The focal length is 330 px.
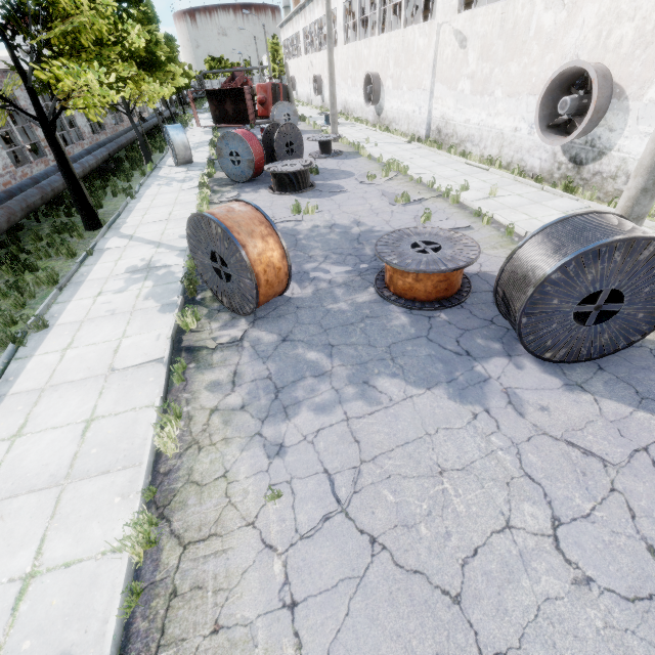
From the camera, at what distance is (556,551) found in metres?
3.23

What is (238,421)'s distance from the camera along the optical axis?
186 inches

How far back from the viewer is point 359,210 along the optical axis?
11.2 metres

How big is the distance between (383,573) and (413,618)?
0.41 m

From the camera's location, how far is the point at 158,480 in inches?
161

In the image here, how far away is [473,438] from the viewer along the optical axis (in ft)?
13.9

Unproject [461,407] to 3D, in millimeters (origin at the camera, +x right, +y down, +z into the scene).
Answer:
(1888, 1136, 4629)

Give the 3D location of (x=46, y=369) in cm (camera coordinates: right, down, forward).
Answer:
(-506, 77, 590)

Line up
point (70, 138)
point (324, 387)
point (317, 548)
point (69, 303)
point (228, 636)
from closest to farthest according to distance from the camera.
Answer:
1. point (228, 636)
2. point (317, 548)
3. point (324, 387)
4. point (69, 303)
5. point (70, 138)

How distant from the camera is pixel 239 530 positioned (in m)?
3.58

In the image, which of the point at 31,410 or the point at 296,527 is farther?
the point at 31,410

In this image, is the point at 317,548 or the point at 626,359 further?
the point at 626,359

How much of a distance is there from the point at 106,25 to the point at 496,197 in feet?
42.2

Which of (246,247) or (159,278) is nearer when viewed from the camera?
(246,247)

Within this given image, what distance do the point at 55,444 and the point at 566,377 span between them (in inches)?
295

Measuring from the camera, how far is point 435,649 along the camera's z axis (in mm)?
2754

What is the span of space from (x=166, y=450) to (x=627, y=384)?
21.5 ft

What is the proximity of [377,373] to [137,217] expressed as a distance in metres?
11.7

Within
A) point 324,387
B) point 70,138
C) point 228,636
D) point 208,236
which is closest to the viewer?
point 228,636

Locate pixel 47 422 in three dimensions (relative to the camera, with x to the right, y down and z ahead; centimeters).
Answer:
(-424, 143, 496)

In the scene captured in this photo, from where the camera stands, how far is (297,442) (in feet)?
14.4

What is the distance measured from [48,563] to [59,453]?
1481 millimetres

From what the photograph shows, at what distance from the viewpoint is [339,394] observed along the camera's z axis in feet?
16.3
